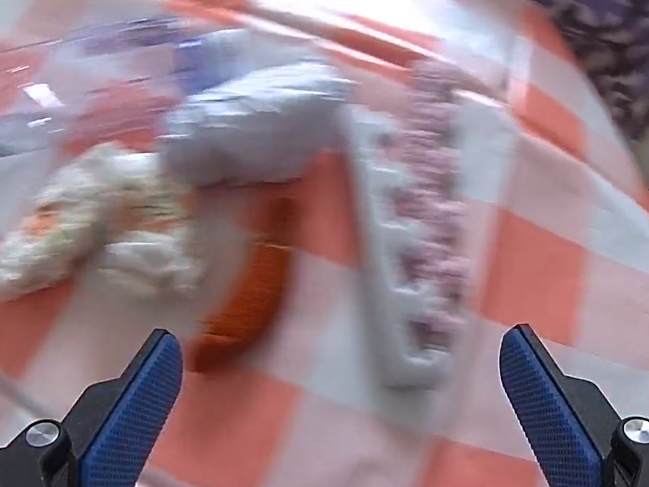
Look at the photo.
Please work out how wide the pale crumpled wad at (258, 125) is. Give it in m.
0.050 metres
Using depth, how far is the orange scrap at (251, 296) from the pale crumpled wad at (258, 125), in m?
0.070 metres
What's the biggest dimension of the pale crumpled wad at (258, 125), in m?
0.080 metres
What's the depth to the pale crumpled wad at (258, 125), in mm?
194 millimetres
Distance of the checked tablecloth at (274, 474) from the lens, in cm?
16.7 centimetres
